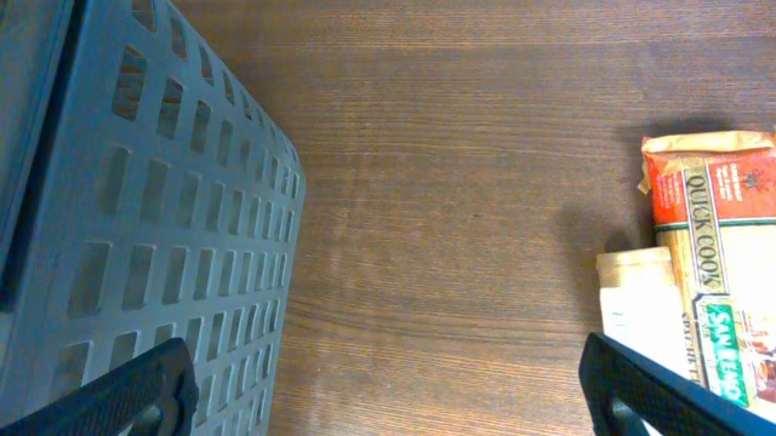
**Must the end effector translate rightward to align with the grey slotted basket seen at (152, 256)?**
no

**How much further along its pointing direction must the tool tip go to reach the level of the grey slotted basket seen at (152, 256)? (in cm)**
7.3 centimetres

